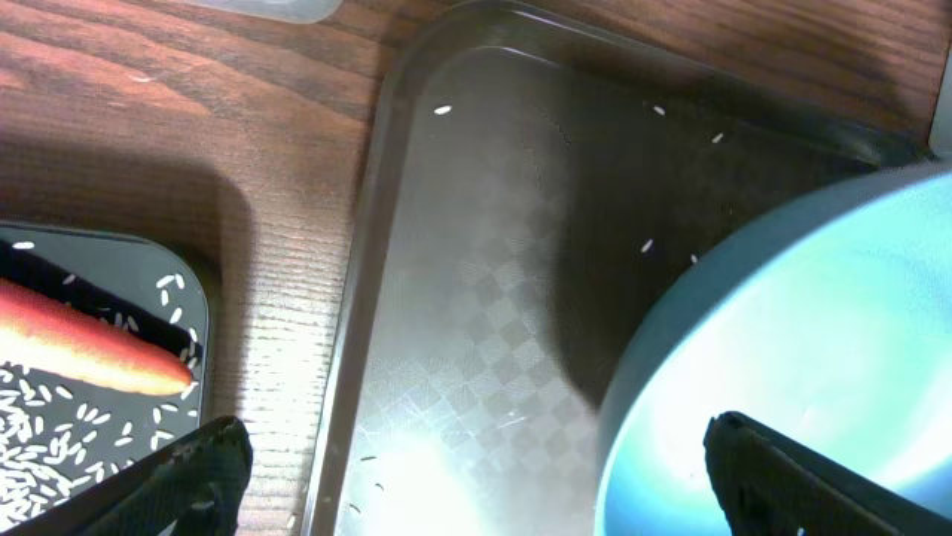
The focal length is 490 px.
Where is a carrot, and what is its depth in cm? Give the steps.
Position in the image: (57, 341)
Opposite edges: (75, 379), (98, 322)
Span in the image = sqrt((98 - 75)^2 + (379 - 322)^2) = 61 px
Real span ≈ 2.1 cm
Depth = focal length * real span / span in the image = 490 * 2.1 / 61 = 16.9 cm
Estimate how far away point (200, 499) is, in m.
0.08
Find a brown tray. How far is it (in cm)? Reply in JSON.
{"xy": [551, 195], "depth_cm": 21.7}
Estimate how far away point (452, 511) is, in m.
0.23
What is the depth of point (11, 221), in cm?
17.3
